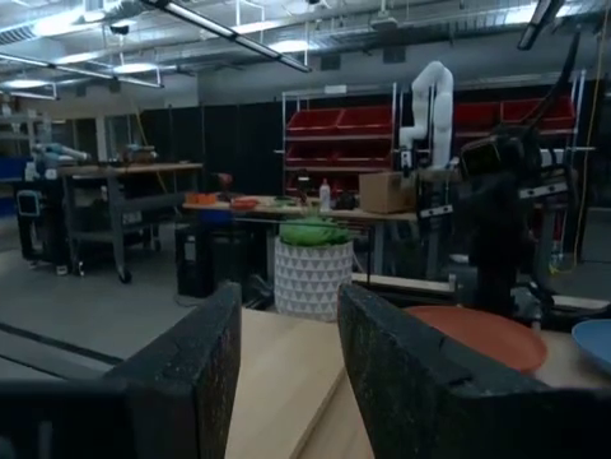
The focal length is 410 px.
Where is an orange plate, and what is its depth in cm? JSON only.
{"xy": [498, 337], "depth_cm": 57.5}
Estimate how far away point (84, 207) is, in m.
4.093
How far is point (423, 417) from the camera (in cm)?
6.3
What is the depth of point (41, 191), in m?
4.098
